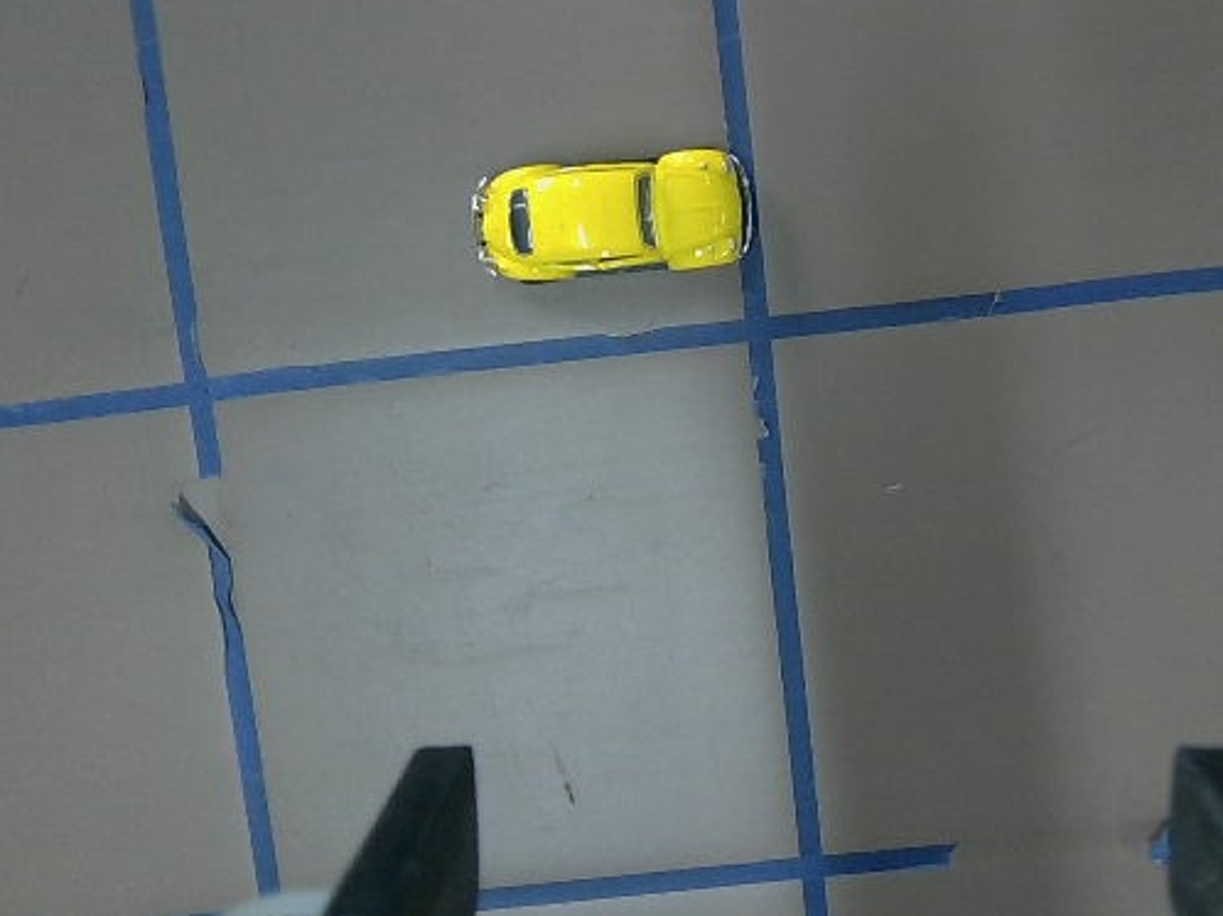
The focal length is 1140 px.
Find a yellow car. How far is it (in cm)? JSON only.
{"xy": [674, 212], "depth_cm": 45.1}
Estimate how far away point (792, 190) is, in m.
0.480
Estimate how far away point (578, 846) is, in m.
0.505
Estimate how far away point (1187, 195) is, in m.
0.478
